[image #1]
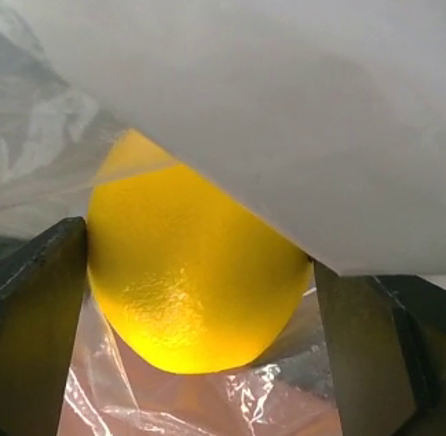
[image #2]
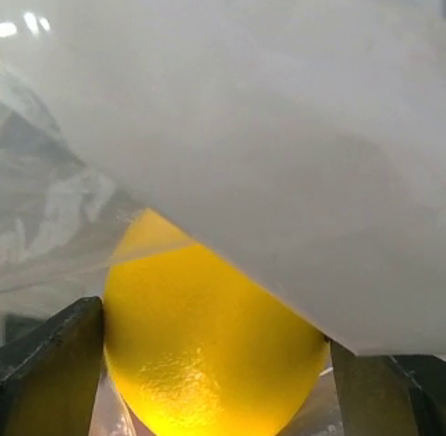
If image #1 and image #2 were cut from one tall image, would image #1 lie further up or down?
down
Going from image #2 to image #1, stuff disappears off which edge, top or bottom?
top
